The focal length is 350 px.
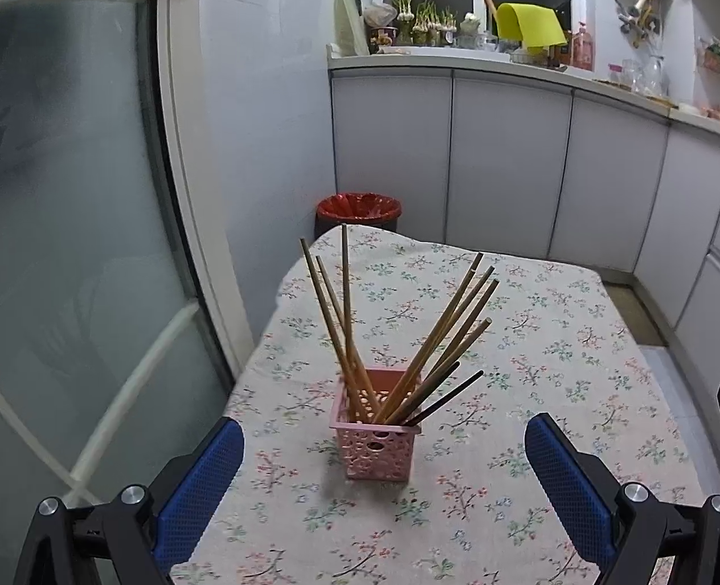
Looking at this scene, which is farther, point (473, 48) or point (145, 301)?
point (473, 48)

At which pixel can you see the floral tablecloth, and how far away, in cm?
(449, 545), 25.4 cm

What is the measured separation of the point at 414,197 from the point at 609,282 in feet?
2.789

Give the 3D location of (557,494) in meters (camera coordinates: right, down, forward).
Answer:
(0.055, 0.056, 0.076)

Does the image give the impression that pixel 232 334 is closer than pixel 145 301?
No

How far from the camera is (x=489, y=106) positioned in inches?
37.49

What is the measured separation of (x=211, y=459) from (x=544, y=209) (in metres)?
1.257

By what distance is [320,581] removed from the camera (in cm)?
23.0

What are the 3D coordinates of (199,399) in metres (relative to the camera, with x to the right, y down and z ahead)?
(-0.209, 0.132, 0.405)

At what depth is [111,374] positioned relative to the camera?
0.261m

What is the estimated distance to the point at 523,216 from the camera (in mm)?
1118

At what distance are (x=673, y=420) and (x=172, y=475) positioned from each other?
1.810 ft

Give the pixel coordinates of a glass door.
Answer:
(39, 232)

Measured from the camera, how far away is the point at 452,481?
31.4 cm

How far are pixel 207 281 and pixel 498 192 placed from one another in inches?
39.77

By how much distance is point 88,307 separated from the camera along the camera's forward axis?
0.780 ft

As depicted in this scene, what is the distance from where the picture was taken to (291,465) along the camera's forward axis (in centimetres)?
34.1

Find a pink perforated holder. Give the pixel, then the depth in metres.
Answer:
(376, 437), 0.277 metres

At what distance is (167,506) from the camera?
0.203 feet

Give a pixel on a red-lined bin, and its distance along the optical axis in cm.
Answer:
[359, 209], 113.3 cm

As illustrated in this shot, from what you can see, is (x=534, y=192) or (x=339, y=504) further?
(x=534, y=192)
